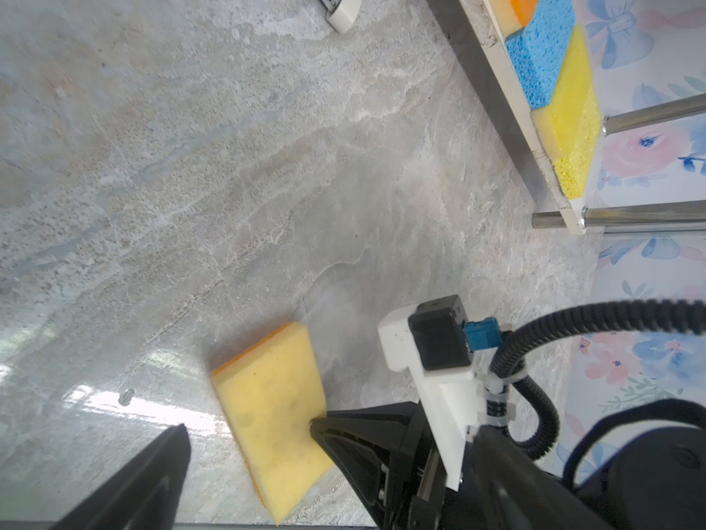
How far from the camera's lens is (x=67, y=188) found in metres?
0.142

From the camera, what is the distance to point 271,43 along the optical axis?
21.0 centimetres

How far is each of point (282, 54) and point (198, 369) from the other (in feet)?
0.706

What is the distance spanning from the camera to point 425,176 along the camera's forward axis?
328 mm

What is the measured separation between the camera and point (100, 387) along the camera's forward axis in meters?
0.153

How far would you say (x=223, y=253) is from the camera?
0.192 m

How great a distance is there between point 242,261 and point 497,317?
0.394 meters

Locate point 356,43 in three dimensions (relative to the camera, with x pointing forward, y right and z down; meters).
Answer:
(0.259, 0.002, -0.177)

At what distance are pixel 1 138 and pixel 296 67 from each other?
0.175 meters

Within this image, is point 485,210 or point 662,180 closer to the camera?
point 485,210

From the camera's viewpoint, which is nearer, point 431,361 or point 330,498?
point 431,361

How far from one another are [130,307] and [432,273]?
11.29 inches

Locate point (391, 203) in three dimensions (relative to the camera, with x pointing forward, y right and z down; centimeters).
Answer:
(29.7, 3.6, -5.6)

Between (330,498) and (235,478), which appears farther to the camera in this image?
(330,498)

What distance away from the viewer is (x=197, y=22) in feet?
0.584

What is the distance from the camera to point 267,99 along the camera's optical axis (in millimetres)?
209

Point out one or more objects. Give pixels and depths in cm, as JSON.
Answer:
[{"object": "sponge", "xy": [268, 408], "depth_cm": 19.6}]

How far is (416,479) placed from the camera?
182 mm
